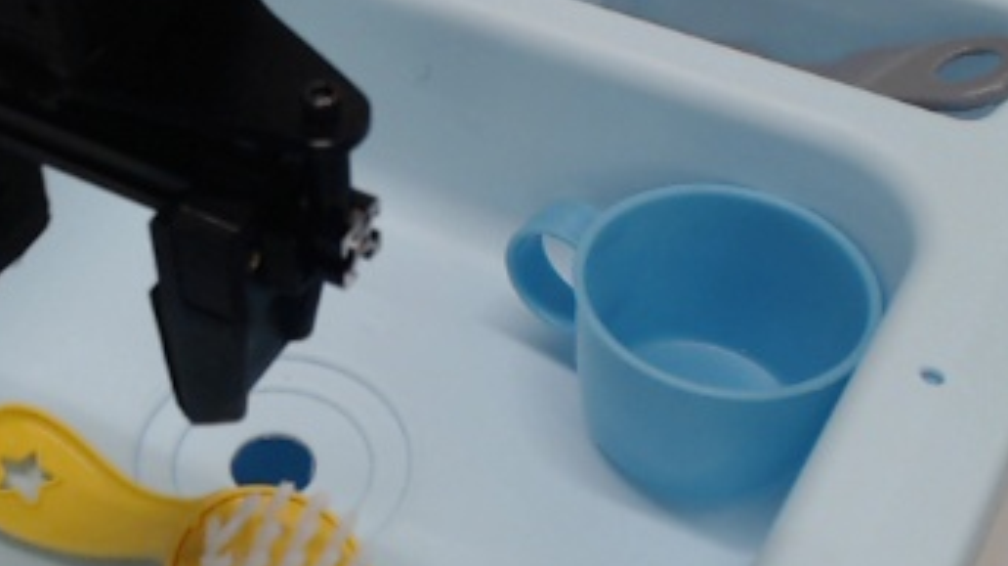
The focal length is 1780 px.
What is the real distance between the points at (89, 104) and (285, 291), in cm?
4.4
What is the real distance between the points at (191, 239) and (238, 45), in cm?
2.7
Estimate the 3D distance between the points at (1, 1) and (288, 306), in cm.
7.2
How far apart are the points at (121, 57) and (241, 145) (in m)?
0.02
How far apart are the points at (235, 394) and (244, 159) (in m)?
0.04
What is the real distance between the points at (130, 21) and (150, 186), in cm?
2.5
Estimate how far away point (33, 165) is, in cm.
30.5
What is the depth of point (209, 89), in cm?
23.5
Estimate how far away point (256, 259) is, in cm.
24.7
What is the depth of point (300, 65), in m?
0.24
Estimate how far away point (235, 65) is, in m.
0.24
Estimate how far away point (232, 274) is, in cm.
24.4
